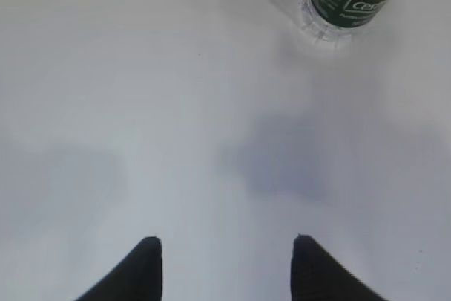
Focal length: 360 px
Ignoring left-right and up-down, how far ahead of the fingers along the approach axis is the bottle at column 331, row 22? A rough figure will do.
about 8 inches
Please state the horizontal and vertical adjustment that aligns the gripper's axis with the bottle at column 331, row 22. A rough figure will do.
3 inches to the right and 3 inches up
